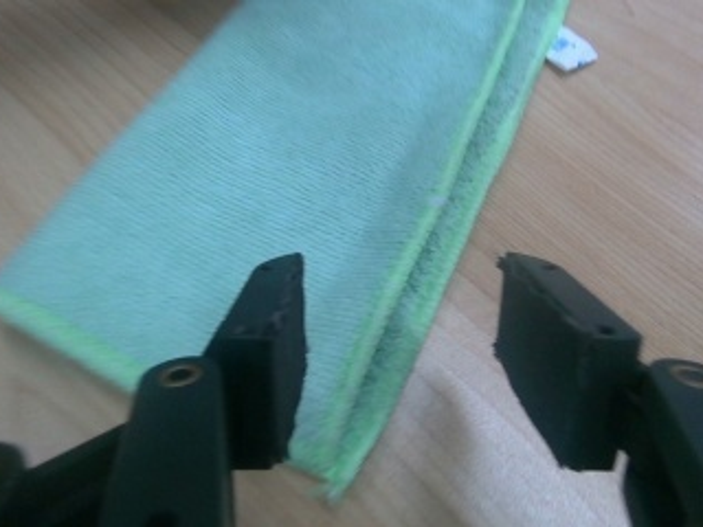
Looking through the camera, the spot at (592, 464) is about 7.5 cm away.
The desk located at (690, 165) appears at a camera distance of 17.6 cm.
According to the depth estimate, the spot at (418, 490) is 12.7 cm from the camera.
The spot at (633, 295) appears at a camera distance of 15.1 cm.
